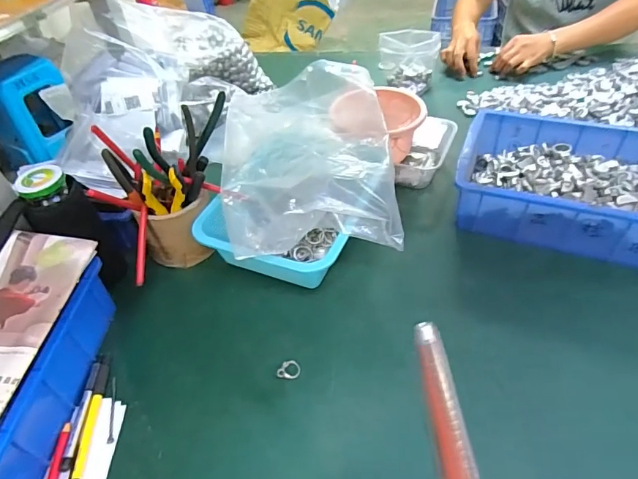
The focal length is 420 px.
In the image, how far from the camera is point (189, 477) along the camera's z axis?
38.9cm

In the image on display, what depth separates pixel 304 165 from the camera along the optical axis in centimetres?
50.5

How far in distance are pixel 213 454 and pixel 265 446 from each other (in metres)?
0.050

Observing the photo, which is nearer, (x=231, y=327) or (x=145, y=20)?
(x=231, y=327)

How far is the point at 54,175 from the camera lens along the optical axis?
46.0 centimetres

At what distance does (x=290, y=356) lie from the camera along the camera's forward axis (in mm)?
470

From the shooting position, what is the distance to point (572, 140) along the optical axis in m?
0.629

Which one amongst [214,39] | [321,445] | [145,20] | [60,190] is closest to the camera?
[321,445]

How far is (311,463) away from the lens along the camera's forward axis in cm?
39.1

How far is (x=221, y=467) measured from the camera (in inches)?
15.47

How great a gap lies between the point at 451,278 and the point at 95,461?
43.3cm

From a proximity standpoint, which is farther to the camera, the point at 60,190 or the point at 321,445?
the point at 60,190

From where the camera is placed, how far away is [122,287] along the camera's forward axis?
559 mm

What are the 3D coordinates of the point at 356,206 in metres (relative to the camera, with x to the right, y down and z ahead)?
(0.042, -0.037, 0.476)

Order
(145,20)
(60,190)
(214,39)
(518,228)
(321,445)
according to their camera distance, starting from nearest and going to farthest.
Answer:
(321,445)
(60,190)
(518,228)
(145,20)
(214,39)

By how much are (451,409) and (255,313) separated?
13.96 inches

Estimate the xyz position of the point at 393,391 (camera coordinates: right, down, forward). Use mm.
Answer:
(78, 157, 439)

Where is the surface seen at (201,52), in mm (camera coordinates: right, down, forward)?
(-241, -383, 867)

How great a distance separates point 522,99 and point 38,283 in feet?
2.700

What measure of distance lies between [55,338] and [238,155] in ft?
1.034

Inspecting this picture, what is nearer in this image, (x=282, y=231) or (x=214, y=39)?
(x=282, y=231)

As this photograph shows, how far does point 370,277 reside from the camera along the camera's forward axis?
544 millimetres

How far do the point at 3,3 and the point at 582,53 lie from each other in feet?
7.067
